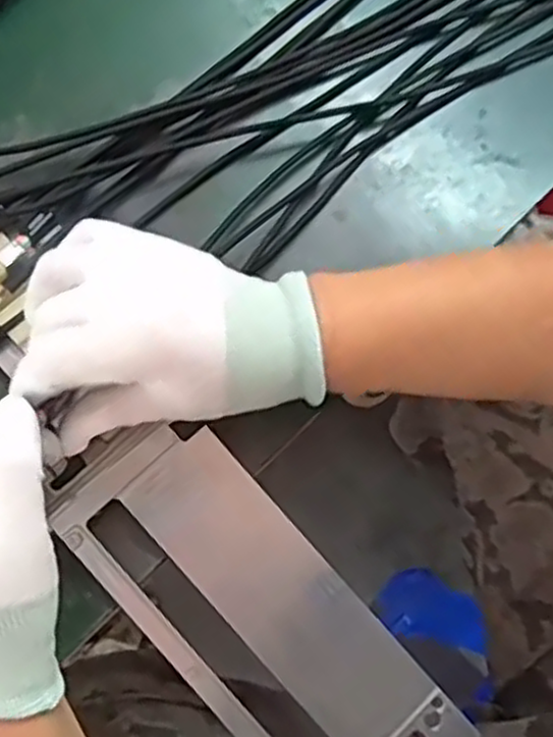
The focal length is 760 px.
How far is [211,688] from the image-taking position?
351 mm

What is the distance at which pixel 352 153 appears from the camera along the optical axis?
433mm

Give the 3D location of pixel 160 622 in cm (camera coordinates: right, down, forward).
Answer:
(-5.6, 12.1, 35.1)

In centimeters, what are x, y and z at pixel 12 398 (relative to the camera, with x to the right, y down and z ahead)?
(-11.0, 1.3, 30.3)

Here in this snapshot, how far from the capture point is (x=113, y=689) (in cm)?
55.2

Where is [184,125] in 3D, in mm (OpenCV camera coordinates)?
(-54, -136, 430)

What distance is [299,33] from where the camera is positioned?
468 mm

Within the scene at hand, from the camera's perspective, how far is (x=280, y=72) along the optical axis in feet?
1.444

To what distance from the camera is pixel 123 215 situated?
1.361 ft

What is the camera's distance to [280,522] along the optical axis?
0.375 metres

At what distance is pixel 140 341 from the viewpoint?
0.978 ft

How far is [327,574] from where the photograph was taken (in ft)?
1.236
